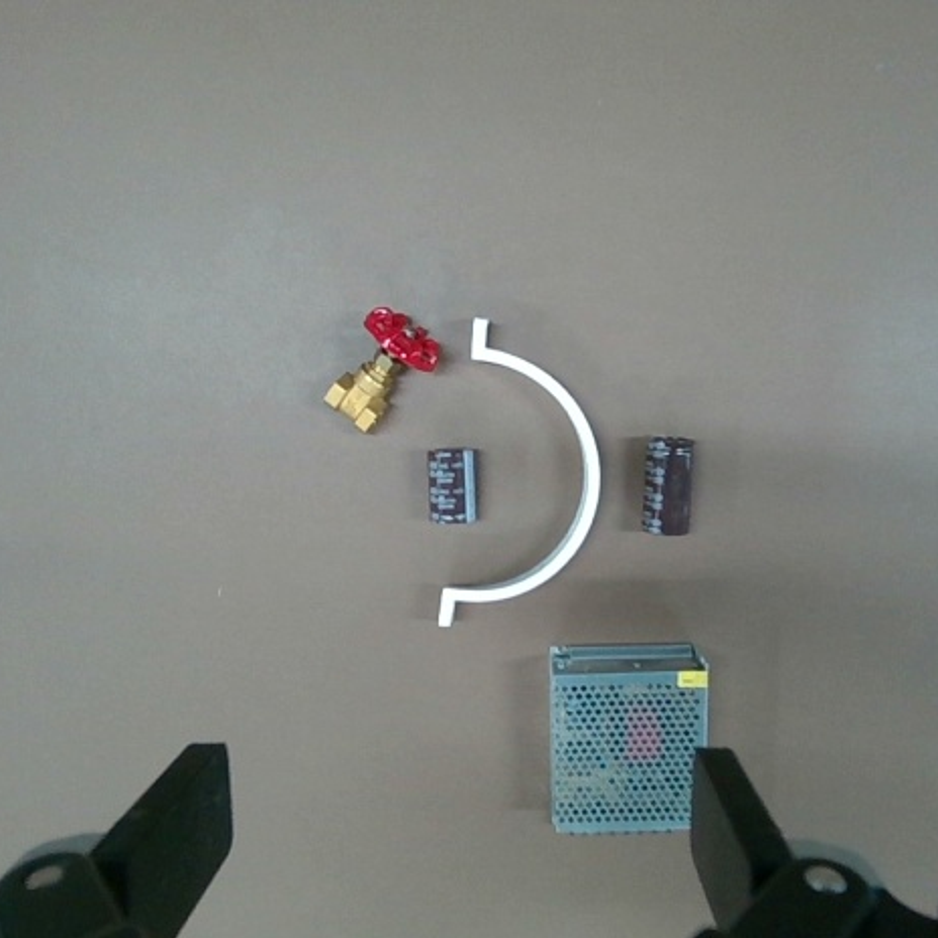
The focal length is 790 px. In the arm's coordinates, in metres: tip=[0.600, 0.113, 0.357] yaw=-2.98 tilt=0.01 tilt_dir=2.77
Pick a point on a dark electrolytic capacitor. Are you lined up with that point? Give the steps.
Dark electrolytic capacitor: at (668, 490)
Where the gripper would land: (492, 537)
Error right in the picture ≈ 0.112 m
Error up in the picture ≈ 0.032 m
Picture right, in the arm's axes = (cos(yaw), sin(yaw)) = (cos(-2.98), sin(-2.98)) = (-0.987, -0.161)
Picture up, in the arm's axes = (-sin(yaw), cos(yaw)) = (0.161, -0.987)
Move = error right × picture right + error up × picture up = 0.112 × (-0.987, -0.161) + 0.032 × (0.161, -0.987) = (-0.105, -0.050) m
Target = tip + move = (0.600, 0.113) + (-0.105, -0.050) = (0.495, 0.063) m
Distance to move = √((-0.105)² + (-0.050)²) = 0.116 m
Lined up (within 0.02 m)? 0.116 ≥ 0.02, so no
